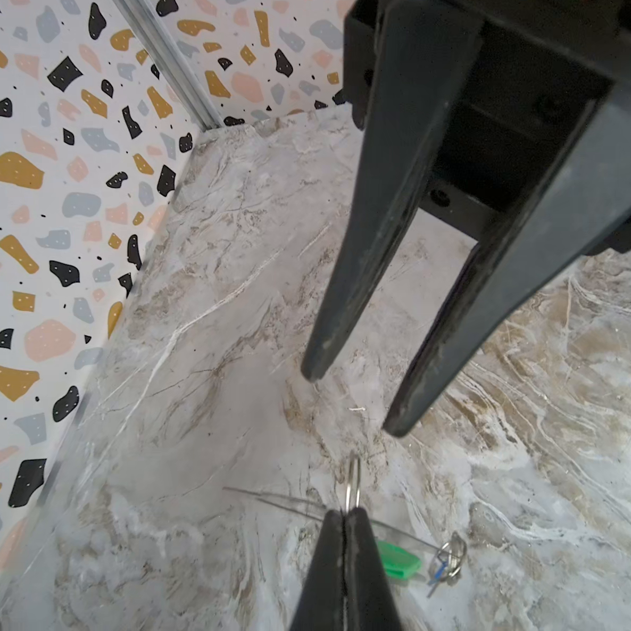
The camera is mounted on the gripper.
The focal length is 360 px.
fingertips to the blue key located at (439,572) under 11 centimeters? Yes or no? Answer: No.
